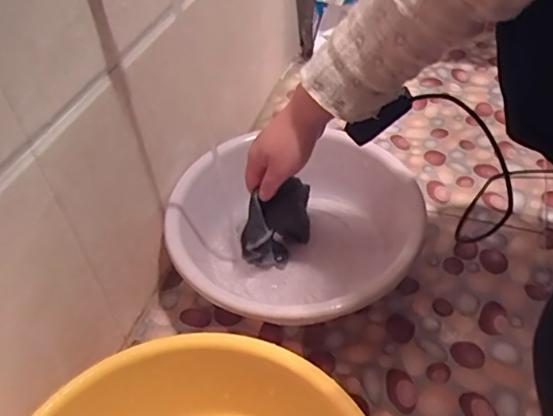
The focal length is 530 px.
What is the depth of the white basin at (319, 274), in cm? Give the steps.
Edges: (164, 227), (425, 227)
Physical size ~ 30.3 cm
Size in the image = 425 - 164 = 261 px
Depth = focal length * physical size / size in the image = 530 * 30.3 / 261 = 61.5 cm
